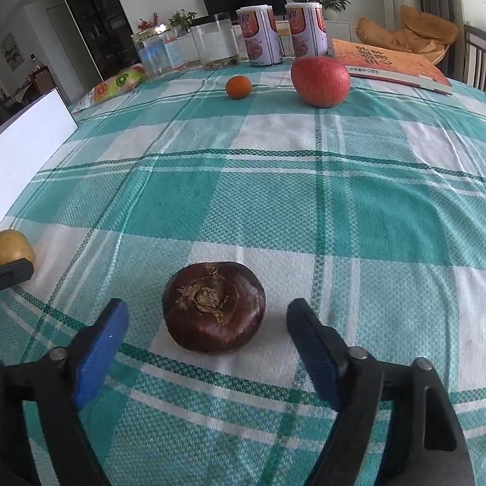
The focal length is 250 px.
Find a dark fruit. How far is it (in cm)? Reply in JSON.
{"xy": [212, 303], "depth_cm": 10.7}
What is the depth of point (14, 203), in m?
0.31
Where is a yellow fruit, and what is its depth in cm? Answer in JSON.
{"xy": [10, 246], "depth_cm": 17.4}
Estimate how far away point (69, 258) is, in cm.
18.9
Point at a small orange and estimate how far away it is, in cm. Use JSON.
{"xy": [239, 85], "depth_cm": 27.9}
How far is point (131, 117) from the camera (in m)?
0.36
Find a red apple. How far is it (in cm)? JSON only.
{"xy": [321, 80], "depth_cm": 20.2}
